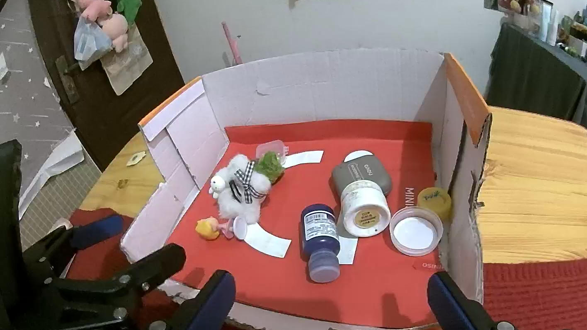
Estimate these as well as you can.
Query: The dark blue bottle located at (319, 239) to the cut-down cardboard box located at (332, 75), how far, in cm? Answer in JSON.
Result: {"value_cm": 16.7}
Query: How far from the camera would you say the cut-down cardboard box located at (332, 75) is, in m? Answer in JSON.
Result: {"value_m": 0.239}
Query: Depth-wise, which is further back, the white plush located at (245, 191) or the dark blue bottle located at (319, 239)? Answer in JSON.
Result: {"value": "white plush"}
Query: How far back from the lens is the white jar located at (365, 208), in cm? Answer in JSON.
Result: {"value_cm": 18.2}
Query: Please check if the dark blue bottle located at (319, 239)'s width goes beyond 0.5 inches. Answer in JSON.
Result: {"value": true}
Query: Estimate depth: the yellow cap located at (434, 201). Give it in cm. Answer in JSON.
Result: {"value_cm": 19.9}
